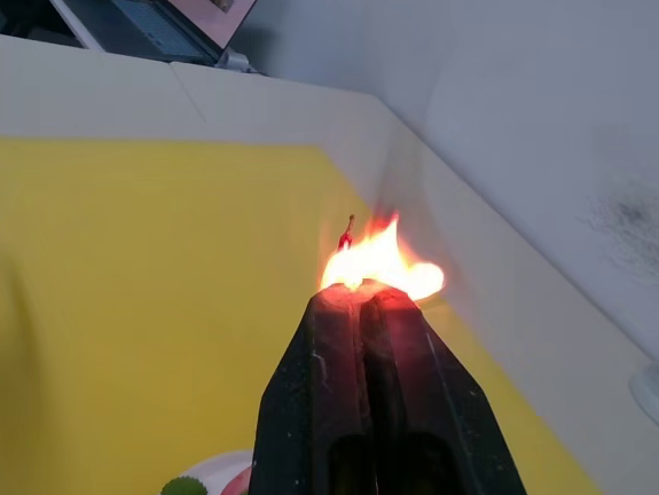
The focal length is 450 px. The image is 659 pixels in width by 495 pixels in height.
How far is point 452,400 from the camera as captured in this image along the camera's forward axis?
6.3 centimetres

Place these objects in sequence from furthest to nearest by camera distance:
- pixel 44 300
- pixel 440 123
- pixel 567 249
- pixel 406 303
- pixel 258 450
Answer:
pixel 440 123 → pixel 567 249 → pixel 44 300 → pixel 406 303 → pixel 258 450

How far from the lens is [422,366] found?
0.068 m

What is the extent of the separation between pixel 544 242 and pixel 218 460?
1.806ft

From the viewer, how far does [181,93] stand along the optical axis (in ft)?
1.693

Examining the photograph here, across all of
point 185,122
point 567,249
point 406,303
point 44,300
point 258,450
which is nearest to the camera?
point 258,450

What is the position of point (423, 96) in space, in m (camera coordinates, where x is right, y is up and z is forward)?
(0.158, 0.254, 0.753)

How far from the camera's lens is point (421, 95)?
29.78 inches

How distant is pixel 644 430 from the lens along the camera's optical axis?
1.367 ft

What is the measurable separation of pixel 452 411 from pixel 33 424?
207mm

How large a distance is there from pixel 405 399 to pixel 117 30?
1.015m

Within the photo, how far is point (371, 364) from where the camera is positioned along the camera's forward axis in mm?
73

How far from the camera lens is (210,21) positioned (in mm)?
1002

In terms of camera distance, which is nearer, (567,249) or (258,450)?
(258,450)

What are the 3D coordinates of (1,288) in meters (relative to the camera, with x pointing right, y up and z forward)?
(-0.178, -0.022, 0.233)

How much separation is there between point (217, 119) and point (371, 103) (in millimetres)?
363

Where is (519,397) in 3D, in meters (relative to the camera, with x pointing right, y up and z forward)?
(0.151, -0.118, 0.355)

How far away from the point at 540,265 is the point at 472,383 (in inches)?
22.42

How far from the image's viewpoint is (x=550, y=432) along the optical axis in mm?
342

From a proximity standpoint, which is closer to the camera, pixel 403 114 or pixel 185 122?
pixel 185 122

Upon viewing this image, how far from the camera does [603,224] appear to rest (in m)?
0.558

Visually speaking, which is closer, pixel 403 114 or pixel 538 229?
pixel 538 229

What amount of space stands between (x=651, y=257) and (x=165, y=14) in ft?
3.576
